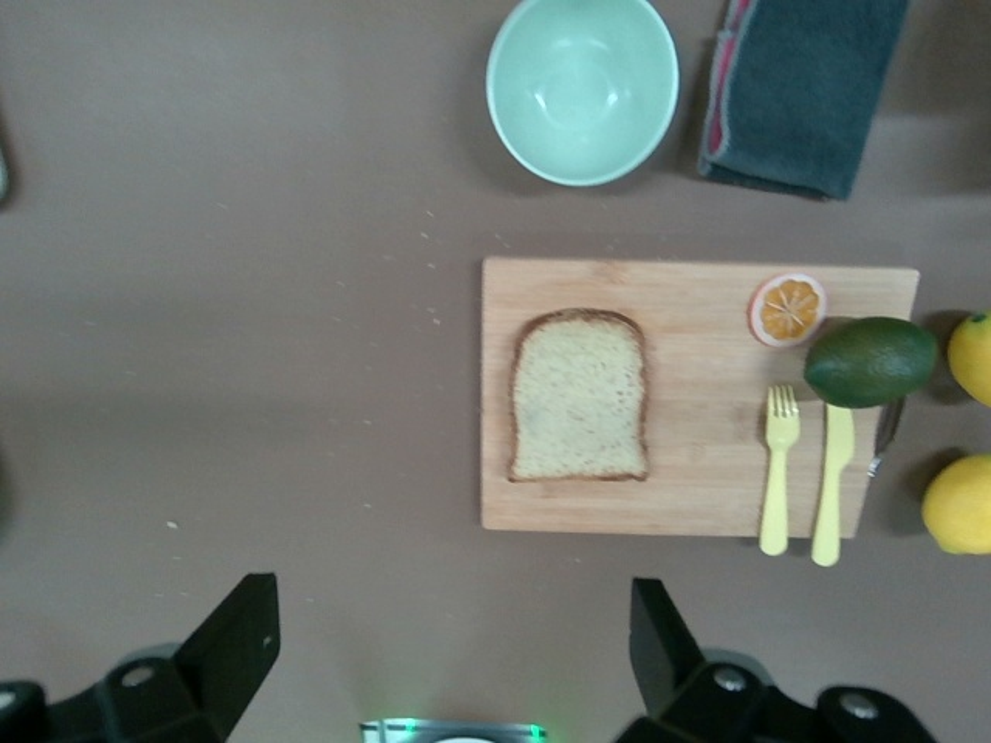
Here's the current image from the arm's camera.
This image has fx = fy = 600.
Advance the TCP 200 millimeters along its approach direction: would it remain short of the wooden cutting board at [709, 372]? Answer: yep
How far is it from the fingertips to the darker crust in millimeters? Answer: 319 millimeters
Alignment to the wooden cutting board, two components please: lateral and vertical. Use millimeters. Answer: right by 181 millimeters, up by 25 millimeters
